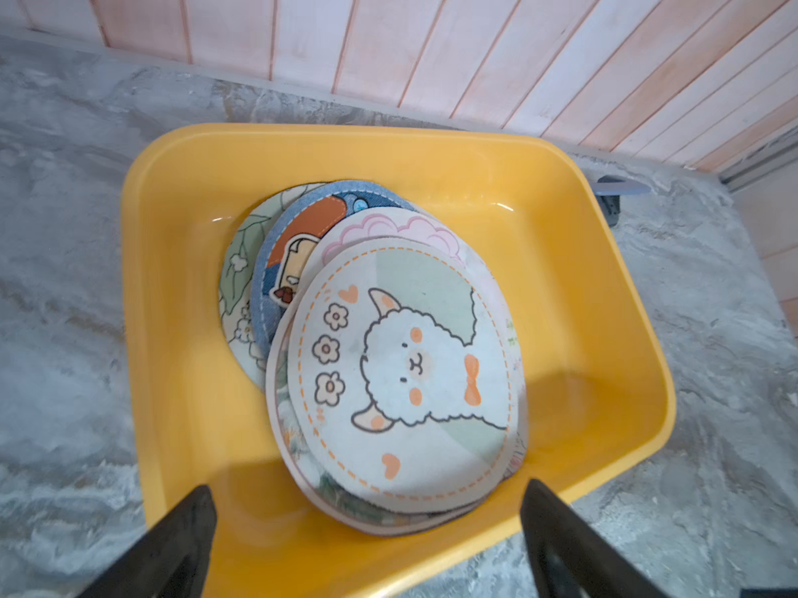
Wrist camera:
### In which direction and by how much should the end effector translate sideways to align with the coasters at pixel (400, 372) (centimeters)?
right by 2.1cm

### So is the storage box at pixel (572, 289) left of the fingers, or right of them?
right

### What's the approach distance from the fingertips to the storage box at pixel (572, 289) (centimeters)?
21.3cm

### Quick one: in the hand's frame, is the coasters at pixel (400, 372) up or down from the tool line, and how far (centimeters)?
down by 5.9cm

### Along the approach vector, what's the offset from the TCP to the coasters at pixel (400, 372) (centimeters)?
12.7cm

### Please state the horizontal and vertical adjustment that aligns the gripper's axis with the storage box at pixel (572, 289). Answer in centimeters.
right by 18.4cm; down by 3.9cm

